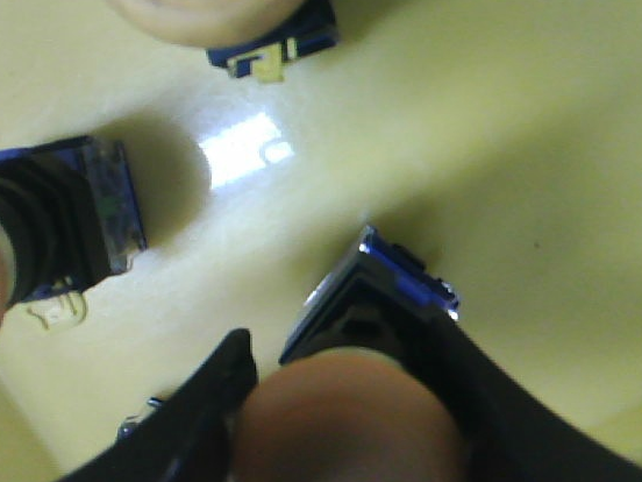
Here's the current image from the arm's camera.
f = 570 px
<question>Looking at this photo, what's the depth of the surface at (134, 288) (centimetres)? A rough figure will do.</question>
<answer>The camera is separated from the surface at (134, 288) by 17 centimetres.</answer>
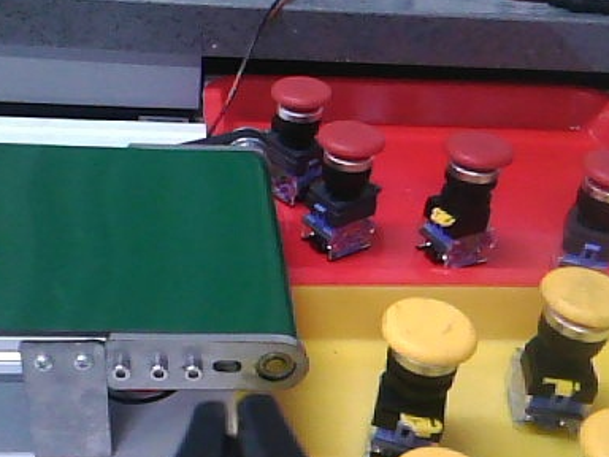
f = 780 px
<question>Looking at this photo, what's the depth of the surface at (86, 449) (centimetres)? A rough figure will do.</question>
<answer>The camera is separated from the surface at (86, 449) by 33 centimetres.</answer>
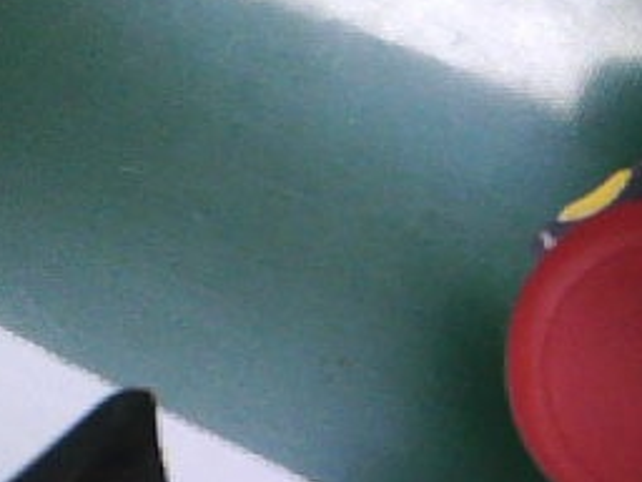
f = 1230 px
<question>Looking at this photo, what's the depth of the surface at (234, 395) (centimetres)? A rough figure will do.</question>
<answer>The camera is separated from the surface at (234, 395) by 23 centimetres.</answer>
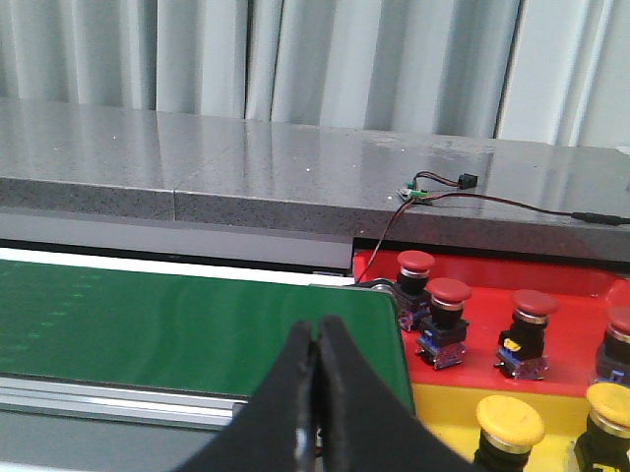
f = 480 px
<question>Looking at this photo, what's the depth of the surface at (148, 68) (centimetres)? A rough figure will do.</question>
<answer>The camera is separated from the surface at (148, 68) by 122 centimetres.</answer>
